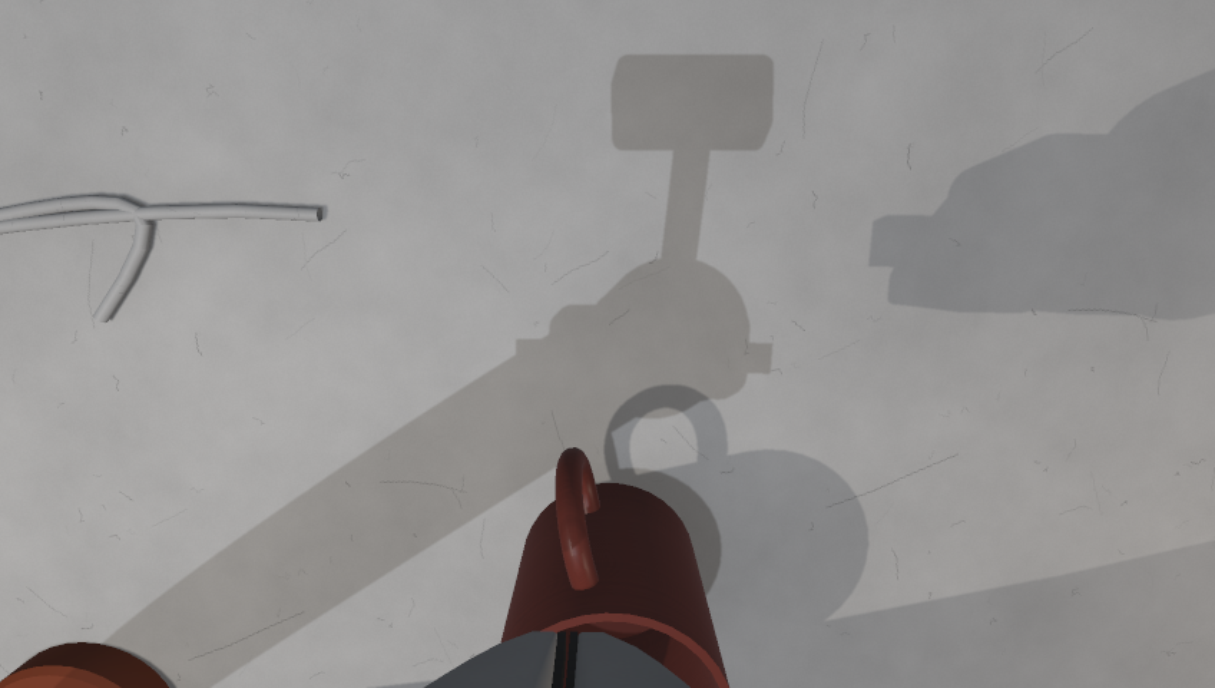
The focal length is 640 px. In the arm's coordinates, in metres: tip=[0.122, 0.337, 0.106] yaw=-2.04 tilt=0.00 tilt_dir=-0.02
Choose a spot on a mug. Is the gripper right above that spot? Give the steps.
Mug: at (623, 576)
Where the gripper would land: (589, 401)
Gap right in the image ≈ 0.015 m
Gap up in the image ≈ -0.041 m
Image right, in the arm's axes = (cos(yaw), sin(yaw)) = (cos(-2.04), sin(-2.04)) = (-0.452, -0.892)
Image up, in the arm's axes = (-sin(yaw), cos(yaw)) = (0.892, -0.452)
Move = gap right * image right + gap up * image up = 0.015 * (-0.452, -0.892) + (-0.041) * (0.892, -0.452) = (-0.043, 0.005) m
Goal = tip + move = (0.122, 0.337) + (-0.043, 0.005) = (0.079, 0.342) m
Length of the move = sqrt((-0.043)^2 + 0.005^2) = 0.043 m
Lined up (within 0.02 m)? 0.043 >= 0.02, so no
